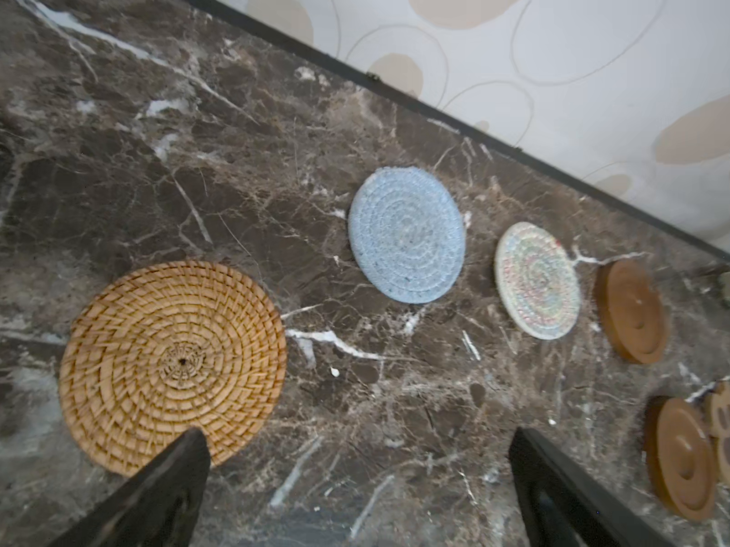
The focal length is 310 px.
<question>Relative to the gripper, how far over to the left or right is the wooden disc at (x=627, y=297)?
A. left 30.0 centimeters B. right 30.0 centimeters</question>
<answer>B.</answer>
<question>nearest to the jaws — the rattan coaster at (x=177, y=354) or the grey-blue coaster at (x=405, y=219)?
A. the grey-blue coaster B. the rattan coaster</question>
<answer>B.</answer>
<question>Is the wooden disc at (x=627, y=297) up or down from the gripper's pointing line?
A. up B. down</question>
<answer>B.</answer>
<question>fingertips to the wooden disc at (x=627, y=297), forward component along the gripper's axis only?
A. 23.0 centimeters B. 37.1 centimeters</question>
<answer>A.</answer>
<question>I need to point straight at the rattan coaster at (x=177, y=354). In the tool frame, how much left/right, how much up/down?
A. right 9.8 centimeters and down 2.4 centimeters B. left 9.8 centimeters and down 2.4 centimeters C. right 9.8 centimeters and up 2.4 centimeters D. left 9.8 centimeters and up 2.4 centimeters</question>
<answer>B.</answer>
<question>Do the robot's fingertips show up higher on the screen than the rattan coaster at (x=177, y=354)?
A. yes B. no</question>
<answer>B.</answer>
